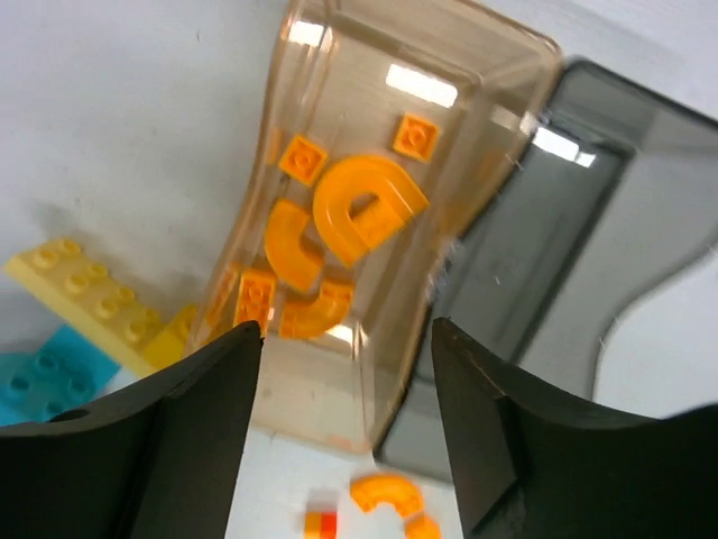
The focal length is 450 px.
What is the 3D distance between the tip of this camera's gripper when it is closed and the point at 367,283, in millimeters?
72

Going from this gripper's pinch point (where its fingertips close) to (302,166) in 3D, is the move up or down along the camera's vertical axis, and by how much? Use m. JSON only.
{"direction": "up", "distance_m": 0.064}

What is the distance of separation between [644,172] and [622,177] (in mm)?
11

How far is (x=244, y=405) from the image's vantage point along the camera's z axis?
12.9 cm

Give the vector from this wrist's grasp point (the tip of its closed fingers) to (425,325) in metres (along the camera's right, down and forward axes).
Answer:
(0.030, 0.001, 0.024)

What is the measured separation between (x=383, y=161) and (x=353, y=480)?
0.183 metres

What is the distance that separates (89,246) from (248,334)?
125 millimetres

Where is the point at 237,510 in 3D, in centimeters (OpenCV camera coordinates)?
(-7.4, 14.2, 26.4)

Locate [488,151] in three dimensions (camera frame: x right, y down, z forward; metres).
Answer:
(0.049, -0.047, 0.172)

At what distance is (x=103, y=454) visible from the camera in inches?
2.40

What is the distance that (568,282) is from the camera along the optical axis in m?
0.221

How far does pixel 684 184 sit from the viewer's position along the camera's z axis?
20.7 centimetres

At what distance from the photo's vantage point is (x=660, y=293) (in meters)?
0.226

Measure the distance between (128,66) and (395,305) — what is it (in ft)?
0.521

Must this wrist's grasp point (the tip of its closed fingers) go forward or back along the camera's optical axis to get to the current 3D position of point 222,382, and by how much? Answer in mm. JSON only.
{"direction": "back", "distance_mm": 38}

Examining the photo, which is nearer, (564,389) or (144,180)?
(144,180)

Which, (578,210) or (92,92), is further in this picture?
(578,210)

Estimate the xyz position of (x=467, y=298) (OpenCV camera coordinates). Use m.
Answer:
(0.053, 0.013, 0.223)

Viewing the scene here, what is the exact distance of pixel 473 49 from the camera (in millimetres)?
164

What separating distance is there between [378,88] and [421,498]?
0.227 metres

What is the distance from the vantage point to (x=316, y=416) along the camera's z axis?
24.4 centimetres

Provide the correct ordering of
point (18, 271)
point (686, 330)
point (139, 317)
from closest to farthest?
point (18, 271) < point (139, 317) < point (686, 330)

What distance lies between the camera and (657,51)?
7.44 inches

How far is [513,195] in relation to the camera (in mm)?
207

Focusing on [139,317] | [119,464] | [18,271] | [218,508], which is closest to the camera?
[119,464]

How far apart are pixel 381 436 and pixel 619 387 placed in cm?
15.3

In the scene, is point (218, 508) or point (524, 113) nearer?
point (218, 508)
